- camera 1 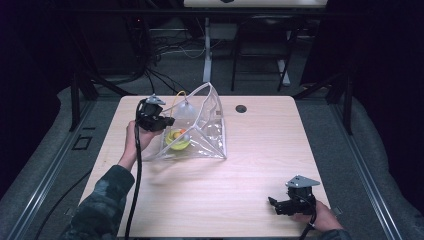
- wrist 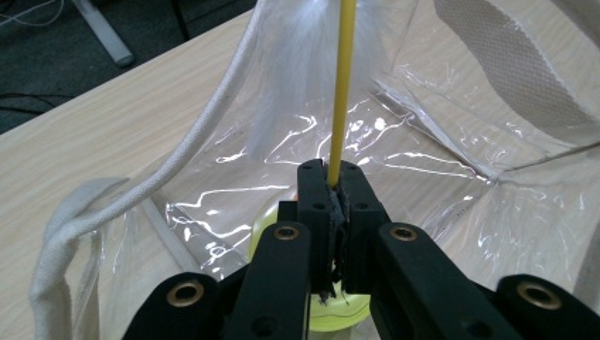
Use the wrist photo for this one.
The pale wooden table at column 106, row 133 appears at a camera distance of 11.7 inches.
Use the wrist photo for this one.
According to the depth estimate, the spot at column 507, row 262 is 9.5 inches from the camera.
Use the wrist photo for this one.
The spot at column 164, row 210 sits 10.2 inches from the camera.
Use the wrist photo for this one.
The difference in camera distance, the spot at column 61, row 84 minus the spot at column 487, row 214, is 36.1 inches.
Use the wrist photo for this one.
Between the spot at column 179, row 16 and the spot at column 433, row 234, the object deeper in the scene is the spot at column 179, row 16.
